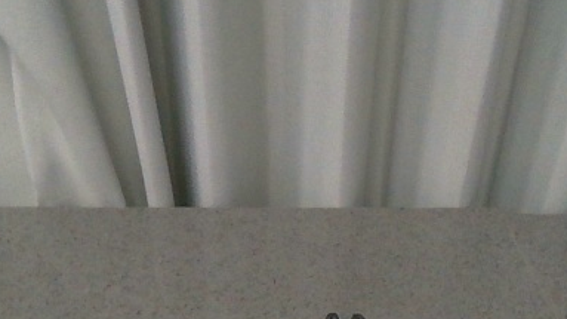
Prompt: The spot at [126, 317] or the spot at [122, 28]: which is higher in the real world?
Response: The spot at [122, 28].

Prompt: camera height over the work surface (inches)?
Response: About 13.8 in.

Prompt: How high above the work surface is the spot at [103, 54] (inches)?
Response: About 6.4 in.

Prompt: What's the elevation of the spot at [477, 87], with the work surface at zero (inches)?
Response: About 5.4 in.

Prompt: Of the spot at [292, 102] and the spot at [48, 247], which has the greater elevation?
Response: The spot at [292, 102].

